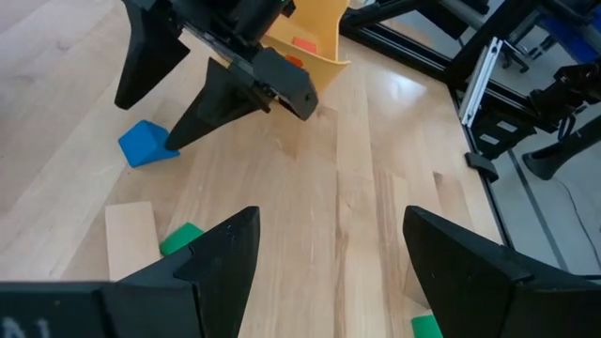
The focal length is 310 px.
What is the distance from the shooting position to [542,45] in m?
3.610

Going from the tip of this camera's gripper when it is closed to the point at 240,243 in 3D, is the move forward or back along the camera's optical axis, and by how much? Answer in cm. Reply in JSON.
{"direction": "back", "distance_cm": 2.7}

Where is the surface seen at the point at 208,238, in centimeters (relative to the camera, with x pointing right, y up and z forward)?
(-2.5, -1.7, 7.9)

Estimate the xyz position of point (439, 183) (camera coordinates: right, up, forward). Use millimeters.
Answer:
(175, -15, 386)

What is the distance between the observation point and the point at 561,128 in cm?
61.9

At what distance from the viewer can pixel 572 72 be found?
0.580m

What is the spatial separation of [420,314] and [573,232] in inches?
98.37

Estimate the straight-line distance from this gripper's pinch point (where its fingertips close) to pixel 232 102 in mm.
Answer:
139

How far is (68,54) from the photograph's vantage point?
271mm

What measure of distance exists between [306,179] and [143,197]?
0.474ft

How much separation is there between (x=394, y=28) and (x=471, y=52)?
0.510ft

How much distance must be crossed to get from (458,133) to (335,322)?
1.239ft

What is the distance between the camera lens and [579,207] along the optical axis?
228.4 cm

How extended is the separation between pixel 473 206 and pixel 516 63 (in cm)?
406.0

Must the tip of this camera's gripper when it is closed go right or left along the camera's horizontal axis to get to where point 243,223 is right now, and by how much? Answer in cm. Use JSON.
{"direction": "left", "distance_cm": 2.8}

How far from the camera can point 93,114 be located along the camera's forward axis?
0.817 feet

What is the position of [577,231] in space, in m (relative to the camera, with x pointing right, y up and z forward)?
(1.894, -0.411, 2.072)

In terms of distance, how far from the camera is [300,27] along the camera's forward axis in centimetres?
43.5

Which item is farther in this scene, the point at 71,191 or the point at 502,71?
the point at 502,71

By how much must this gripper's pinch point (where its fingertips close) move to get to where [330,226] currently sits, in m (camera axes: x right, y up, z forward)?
(0.015, -0.031, 0.171)

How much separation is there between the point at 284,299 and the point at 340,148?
18.1 centimetres

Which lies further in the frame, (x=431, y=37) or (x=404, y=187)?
(x=431, y=37)

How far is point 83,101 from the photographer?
25.1cm

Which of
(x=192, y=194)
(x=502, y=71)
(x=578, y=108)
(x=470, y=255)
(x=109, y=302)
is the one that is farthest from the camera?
(x=502, y=71)

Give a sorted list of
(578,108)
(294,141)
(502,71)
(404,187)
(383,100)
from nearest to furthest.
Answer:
(294,141)
(404,187)
(383,100)
(578,108)
(502,71)

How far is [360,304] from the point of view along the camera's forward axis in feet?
0.815

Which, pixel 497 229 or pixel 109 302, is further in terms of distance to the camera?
pixel 497 229
